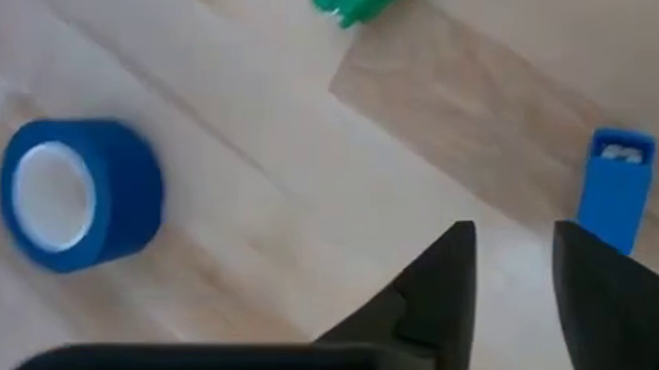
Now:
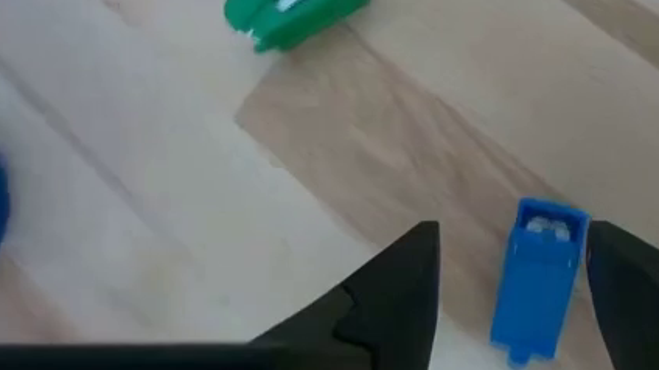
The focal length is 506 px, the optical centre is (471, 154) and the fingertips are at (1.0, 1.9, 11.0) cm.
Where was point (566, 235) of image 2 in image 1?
[638, 159]
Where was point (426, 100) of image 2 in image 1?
[495, 51]
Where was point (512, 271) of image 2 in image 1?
[589, 194]
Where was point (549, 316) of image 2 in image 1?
[624, 226]
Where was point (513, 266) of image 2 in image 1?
[590, 190]
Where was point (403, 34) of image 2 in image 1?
out of view
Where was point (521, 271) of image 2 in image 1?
[597, 194]
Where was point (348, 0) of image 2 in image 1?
out of view
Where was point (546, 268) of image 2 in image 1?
[621, 188]
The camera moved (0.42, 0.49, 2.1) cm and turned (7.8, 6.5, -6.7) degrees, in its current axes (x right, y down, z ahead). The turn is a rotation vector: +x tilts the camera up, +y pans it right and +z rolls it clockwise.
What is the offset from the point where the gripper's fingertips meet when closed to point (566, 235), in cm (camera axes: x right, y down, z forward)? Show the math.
In image 1: (638, 159)
Lens distortion: small
Without the rotation = (638, 159) rotated by (-7.8, -6.5, 6.7) degrees = (572, 243)
Disparity in y = 243 - 235 = 8 px, too small to triangulate
Depth ~ 11.8 cm
Right of the camera = (x - centre x) * depth / focal length = (566 - 471) * 11.8 / 506 = 2.2 cm
Down from the camera = (y - centre y) * depth / focal length = (235 - 154) * 11.8 / 506 = 1.9 cm
From the fingertips = (right, down, depth) - fingertips = (2.2, 1.9, 11.8) - (1.0, 1.9, 11.0) = (1.2, 0.0, 0.8) cm
Between the fingers? maybe
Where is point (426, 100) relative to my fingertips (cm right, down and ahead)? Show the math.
In image 1: (495, 51)
Lens distortion: small
Without the rotation = (495, 51) rotated by (-7.8, -6.5, 6.7) degrees = (445, 121)
Disparity in y = 121 - 100 = 21 px
Pixels from centre = 121 - 154 = -33 px
Depth = (focal length * move down - pixels from centre * move ahead) / disparity = (506 * 0.49 - (-33) * 2.1) / 21 = (247.94 - (-69.3)) / 21 = 317.24 / 21 = 15.1 cm
Right of the camera = (x - centre x) * depth / focal length = (426 - 471) * 15.1 / 506 = -1.3 cm
Down from the camera = (y - centre y) * depth / focal length = (100 - 154) * 15.1 / 506 = -1.6 cm
From the fingertips = (right, down, depth) - fingertips = (-1.3, -1.6, 15.1) - (1.0, 1.9, 11.0) = (-2.3, -3.5, 4.1) cm
Between the fingers? no
